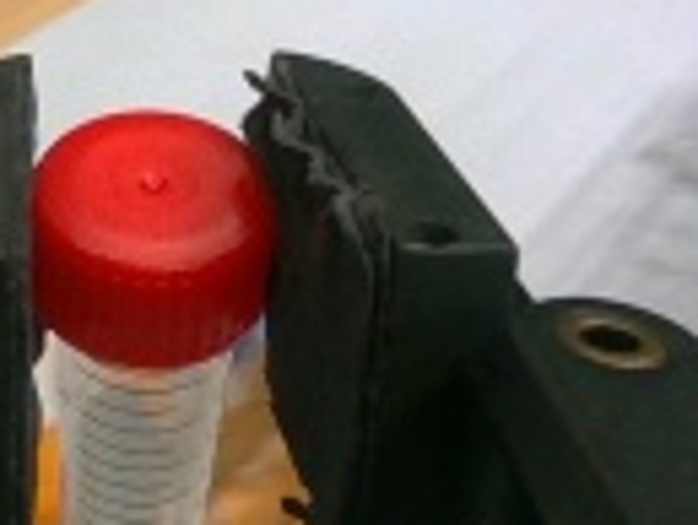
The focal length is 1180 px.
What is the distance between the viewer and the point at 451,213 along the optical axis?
3.21 inches

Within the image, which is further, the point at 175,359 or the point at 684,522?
the point at 175,359

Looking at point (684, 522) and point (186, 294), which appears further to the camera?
point (186, 294)

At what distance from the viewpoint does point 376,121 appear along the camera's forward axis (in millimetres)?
93

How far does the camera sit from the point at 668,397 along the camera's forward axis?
0.240ft

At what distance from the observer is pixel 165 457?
10.7cm

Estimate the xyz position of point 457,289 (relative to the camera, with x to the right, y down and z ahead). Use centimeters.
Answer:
(0.6, 0.1, 7.8)

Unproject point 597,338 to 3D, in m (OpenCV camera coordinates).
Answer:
(0.014, 0.004, 0.079)

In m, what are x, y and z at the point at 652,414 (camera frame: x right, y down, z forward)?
(0.016, 0.008, 0.072)

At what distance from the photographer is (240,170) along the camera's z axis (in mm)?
99

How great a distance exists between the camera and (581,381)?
7.3 cm

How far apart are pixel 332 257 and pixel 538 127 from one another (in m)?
0.439

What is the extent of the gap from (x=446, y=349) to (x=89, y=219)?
0.030 m

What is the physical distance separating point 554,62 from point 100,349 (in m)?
0.477

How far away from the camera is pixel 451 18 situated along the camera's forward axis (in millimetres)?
564

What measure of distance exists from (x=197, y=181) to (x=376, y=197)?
20mm

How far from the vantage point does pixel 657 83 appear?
0.547 m

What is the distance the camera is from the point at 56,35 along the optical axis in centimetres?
51.5

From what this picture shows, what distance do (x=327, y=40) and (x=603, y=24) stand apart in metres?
0.128
